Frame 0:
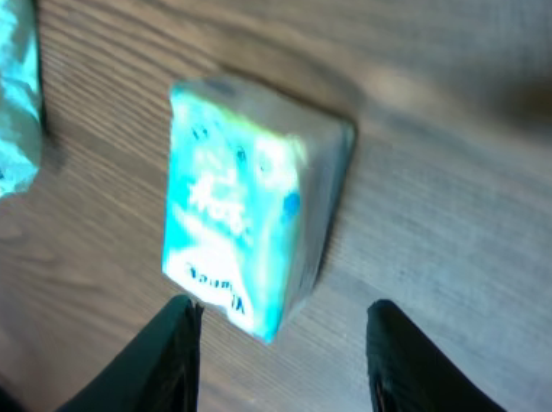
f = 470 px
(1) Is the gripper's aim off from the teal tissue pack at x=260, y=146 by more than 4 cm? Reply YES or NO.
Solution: NO.
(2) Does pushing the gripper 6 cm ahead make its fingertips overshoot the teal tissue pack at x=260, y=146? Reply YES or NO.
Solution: YES.
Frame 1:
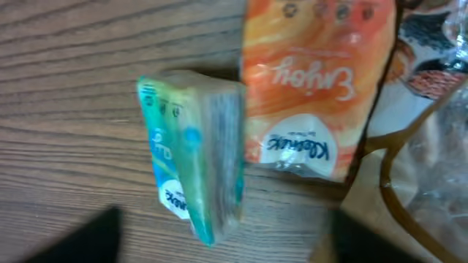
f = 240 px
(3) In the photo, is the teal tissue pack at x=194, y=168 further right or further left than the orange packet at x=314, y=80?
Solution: left
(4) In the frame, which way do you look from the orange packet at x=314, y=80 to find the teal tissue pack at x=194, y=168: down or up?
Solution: down
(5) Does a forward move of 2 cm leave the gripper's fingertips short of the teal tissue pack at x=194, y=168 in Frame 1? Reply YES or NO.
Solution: NO.
